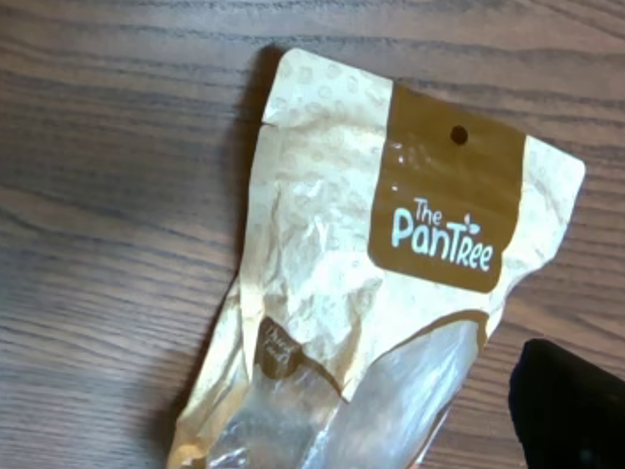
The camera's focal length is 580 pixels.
Prompt: Camera's-eye view: which sideways move, left or right, would risk hitting the crinkled tan pouch located at (412, 198)?
Response: right

Prompt: Sliding the crinkled tan pouch located at (412, 198) straight sideways out of the frame, which way is the longer trip, left or right?
Response: left

